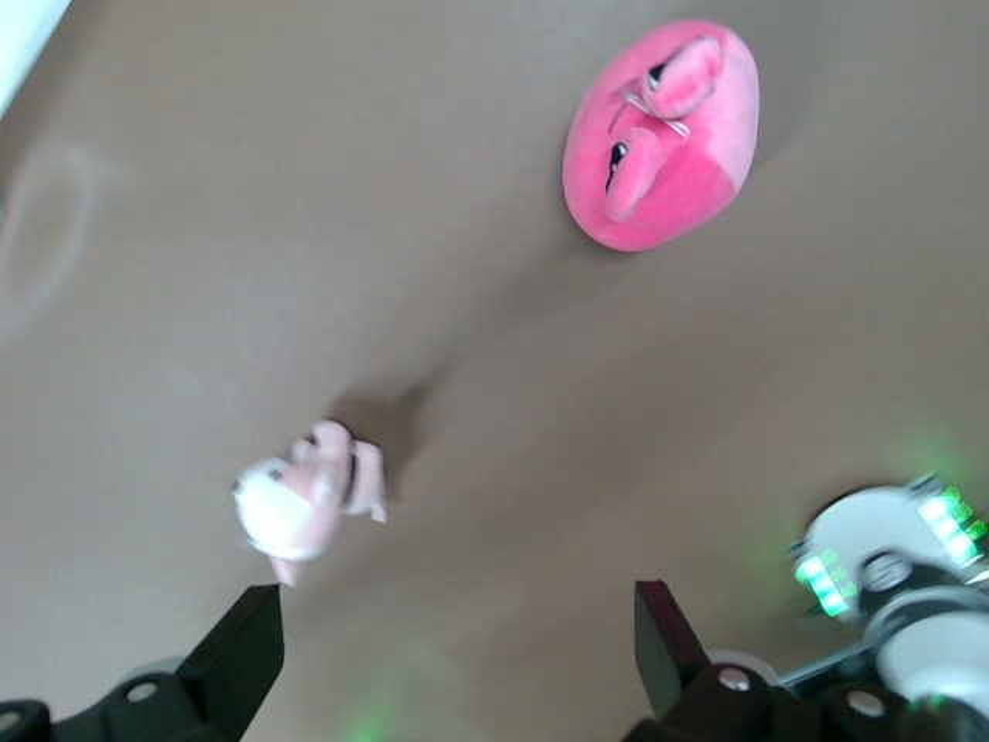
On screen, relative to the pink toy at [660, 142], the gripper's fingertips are lower.
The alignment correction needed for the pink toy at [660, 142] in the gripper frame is 13 cm right and 19 cm up.
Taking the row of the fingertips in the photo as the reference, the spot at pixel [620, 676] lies below it.
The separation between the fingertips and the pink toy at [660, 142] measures 37 cm.
